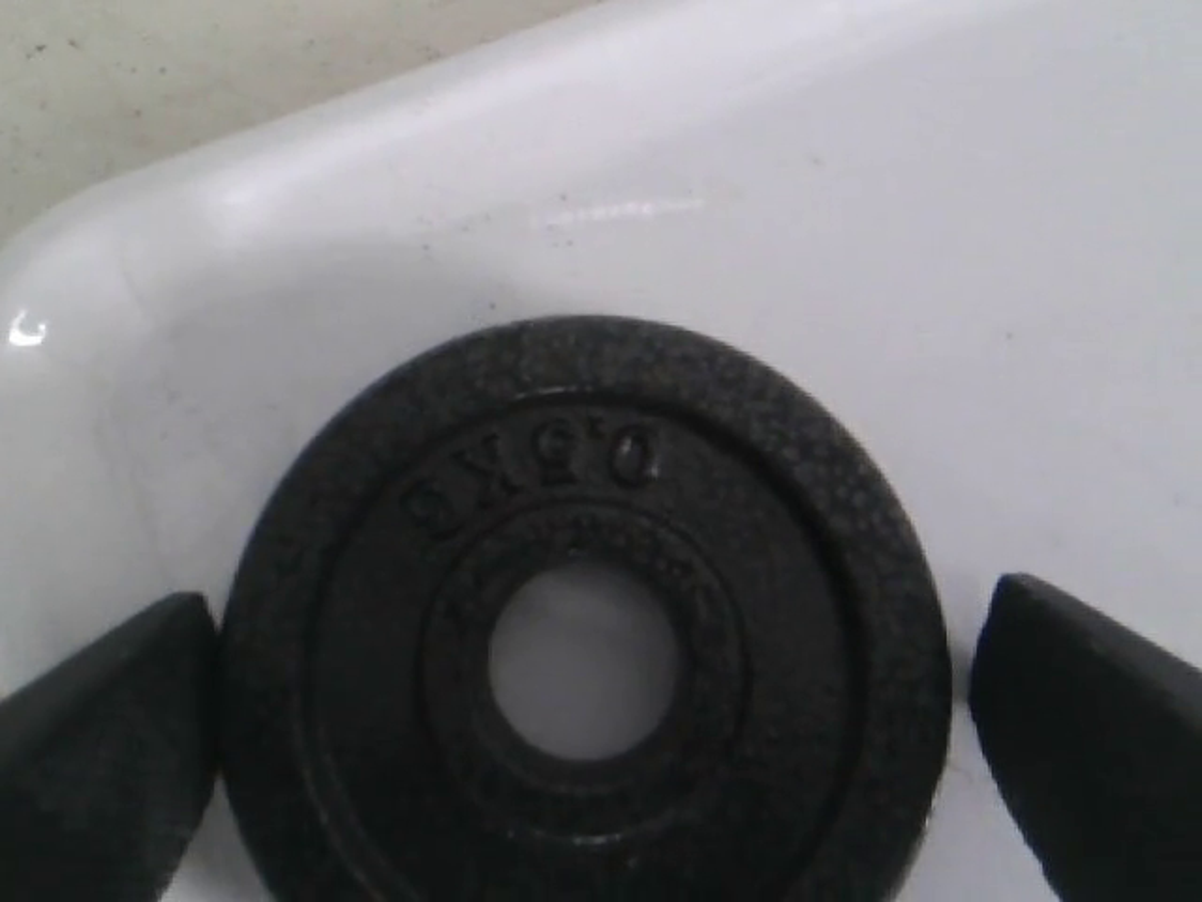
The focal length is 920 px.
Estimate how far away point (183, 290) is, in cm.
12.5
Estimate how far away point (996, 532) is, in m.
0.125
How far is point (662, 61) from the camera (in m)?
0.128
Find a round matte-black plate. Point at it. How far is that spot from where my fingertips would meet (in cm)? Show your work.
Where the fingertips would meet: pixel (609, 670), depth: about 12.0 cm
Round matte-black plate: pixel (532, 446), depth: about 11.1 cm
Forward = object depth - fingertip depth = 11.1 - 12.0 = -0.9 cm
Right of the fingertips: about -0.9 cm
Down from the fingertips: about -2.9 cm
Total distance = sqrt(forward^2 + right^2 + down^2) = sqrt((-0.9)^2 + (-0.9)^2 + (-2.9)^2) = 3.2 cm
